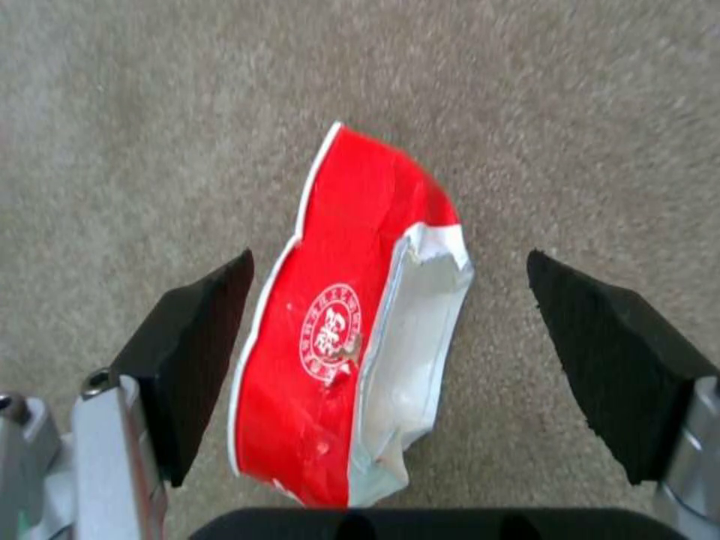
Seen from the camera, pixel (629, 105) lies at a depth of 18.1 cm.
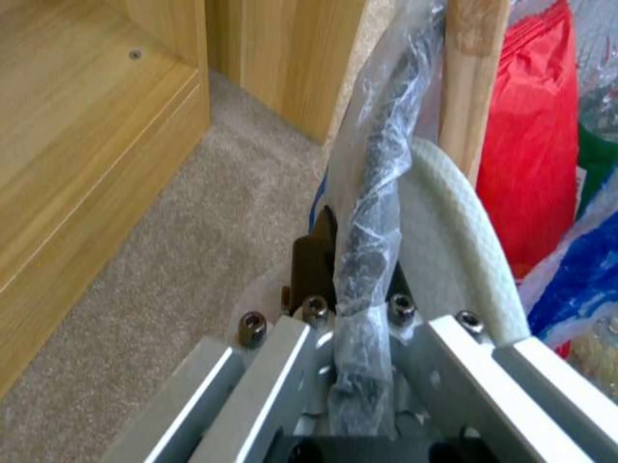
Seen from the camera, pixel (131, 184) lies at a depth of 35.7 cm.
